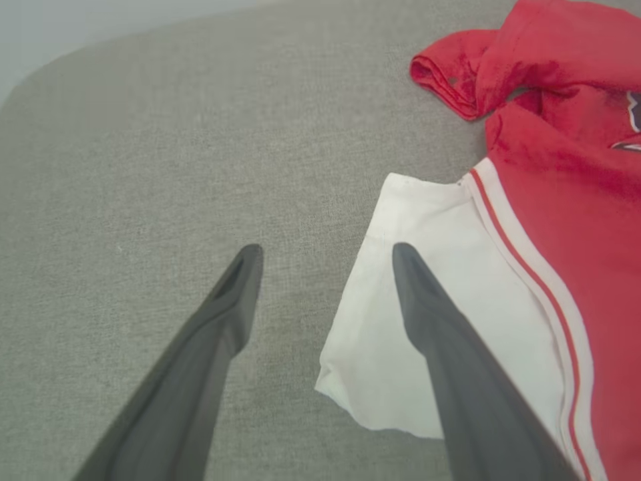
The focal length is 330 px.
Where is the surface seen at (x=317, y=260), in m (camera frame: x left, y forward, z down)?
(0.002, 0.196, 0.011)

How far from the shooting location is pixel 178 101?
0.272 meters

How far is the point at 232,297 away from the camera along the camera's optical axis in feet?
0.277

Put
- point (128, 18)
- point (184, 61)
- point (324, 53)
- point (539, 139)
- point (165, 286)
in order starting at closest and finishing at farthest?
point (539, 139) < point (165, 286) < point (324, 53) < point (184, 61) < point (128, 18)

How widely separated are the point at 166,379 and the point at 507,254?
17.3 centimetres

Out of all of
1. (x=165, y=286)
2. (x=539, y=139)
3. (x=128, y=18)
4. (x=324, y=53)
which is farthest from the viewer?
(x=128, y=18)

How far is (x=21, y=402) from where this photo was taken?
0.196 meters

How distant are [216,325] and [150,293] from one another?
15.1 centimetres

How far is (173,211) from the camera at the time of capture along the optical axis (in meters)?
0.225

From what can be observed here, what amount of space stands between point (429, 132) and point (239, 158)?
134 millimetres

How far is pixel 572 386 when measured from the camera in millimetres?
147

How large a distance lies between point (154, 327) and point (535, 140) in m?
0.239

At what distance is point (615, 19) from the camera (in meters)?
0.217

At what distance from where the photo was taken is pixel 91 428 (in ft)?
0.602

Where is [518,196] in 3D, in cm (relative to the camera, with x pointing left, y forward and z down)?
(-11.1, 17.6, -2.5)

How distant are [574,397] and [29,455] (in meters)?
0.290

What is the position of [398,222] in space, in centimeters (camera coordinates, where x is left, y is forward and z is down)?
(-4.5, 18.8, -1.0)

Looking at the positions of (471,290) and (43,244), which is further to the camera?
(43,244)

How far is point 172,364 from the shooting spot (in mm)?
68

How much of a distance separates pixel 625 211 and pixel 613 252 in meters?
0.026

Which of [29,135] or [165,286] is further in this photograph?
[29,135]

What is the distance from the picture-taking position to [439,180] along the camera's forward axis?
0.203 m

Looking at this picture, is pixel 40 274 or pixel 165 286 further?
pixel 40 274
